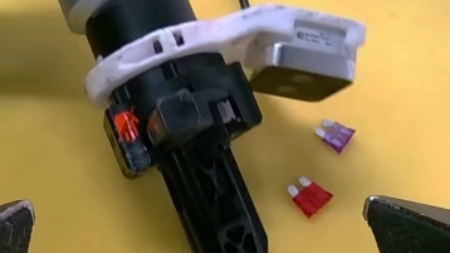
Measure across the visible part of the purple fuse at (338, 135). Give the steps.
True size ≈ 1.9 cm
Opposite edges: (322, 122), (348, 143)
Size in pixels = √((348 − 322)² + (143 − 122)²) = 33 px
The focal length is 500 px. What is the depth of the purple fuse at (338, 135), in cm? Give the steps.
Distance = focal length × true size / size in pixels = 500 × 1.9 / 33 = 28.8 cm
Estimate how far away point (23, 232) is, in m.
0.097
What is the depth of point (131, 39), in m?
0.199
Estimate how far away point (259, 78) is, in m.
0.218
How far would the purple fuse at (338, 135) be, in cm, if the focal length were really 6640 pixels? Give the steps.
Distance = focal length × true size / size in pixels = 6640 × 1.9 / 33 = 382.3 cm
